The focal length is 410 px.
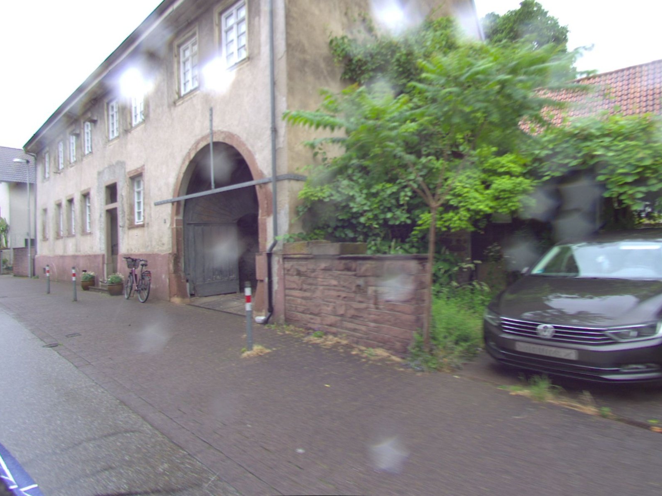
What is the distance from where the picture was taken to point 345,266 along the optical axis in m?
5.93

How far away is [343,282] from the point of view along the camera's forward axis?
19.5ft

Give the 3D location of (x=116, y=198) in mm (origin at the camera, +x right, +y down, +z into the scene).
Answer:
(-7767, -1746, 14781)

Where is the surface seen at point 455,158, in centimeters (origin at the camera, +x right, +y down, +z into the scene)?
(246, -173, 823)

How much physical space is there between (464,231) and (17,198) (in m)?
33.8

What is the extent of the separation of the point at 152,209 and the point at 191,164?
2264 millimetres

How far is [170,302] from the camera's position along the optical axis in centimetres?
1041

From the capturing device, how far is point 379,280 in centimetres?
535

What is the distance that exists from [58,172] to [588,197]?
2051cm

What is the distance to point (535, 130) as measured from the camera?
4.40 metres

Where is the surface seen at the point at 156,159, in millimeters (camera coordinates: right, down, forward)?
(-4719, -2327, 11052)

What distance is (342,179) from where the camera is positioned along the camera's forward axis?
7603 millimetres

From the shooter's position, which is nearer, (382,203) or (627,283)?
(627,283)

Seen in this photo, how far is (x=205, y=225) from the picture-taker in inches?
429

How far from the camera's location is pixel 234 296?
10.7 m

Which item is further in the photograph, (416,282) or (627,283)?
(627,283)

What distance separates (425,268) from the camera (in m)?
4.96

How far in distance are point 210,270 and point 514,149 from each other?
25.3 feet

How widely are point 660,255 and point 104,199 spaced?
49.2ft

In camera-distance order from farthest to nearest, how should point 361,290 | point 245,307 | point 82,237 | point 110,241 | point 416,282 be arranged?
point 82,237
point 110,241
point 245,307
point 361,290
point 416,282

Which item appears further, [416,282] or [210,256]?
[210,256]

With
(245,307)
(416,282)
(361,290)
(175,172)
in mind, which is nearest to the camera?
(416,282)

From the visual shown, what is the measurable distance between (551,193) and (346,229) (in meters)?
4.40
